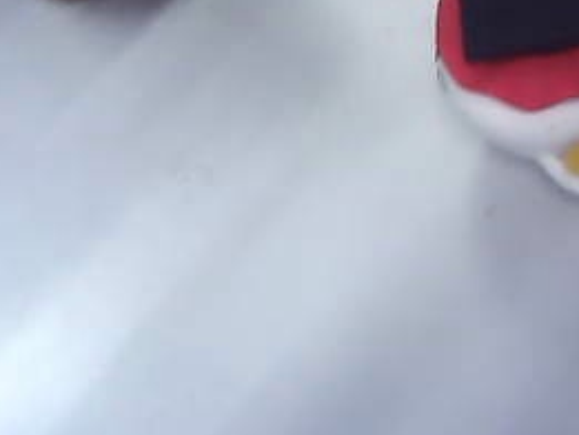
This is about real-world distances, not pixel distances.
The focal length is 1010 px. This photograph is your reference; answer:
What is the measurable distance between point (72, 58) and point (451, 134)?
0.138 meters

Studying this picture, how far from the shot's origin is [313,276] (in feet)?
0.931

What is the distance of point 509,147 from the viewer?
0.260 m

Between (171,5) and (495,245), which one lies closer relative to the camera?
(495,245)

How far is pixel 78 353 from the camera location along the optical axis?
293 millimetres

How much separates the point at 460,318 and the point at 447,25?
0.243 feet

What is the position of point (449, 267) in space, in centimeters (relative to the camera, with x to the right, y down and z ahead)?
(4.2, 1.3, 27.4)

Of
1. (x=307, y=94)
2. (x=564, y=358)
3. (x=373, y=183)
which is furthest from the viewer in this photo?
(x=307, y=94)

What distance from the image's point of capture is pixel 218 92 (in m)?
0.324

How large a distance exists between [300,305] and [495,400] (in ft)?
0.190

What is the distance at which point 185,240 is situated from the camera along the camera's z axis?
0.301 m

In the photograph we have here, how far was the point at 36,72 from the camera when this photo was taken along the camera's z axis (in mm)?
351

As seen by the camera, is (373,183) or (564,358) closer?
(564,358)

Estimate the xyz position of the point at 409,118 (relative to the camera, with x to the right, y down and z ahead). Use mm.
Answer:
(34, -28, 299)

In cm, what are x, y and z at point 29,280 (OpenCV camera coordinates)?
(-8.1, 2.0, 31.0)

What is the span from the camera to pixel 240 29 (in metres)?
0.333

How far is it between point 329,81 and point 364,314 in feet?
0.258

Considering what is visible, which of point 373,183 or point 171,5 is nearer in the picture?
point 373,183

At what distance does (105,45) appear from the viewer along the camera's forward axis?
1.142 feet

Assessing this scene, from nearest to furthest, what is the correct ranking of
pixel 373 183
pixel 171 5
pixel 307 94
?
pixel 373 183
pixel 307 94
pixel 171 5

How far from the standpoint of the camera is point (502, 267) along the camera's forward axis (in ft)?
0.885

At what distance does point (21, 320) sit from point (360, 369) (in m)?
0.108

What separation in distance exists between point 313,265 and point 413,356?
0.039 metres
